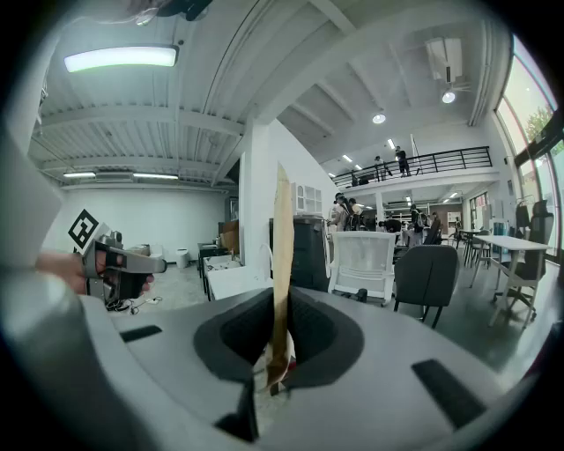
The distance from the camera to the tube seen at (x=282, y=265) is ten centimetres.
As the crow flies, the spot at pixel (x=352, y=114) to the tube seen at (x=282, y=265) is six hundred ninety-six centimetres.
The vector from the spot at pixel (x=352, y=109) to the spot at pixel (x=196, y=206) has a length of seven hundred seven centimetres.
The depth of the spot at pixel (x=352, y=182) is five hundred eighty centimetres.
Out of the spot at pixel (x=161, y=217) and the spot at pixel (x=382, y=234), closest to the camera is the spot at pixel (x=382, y=234).
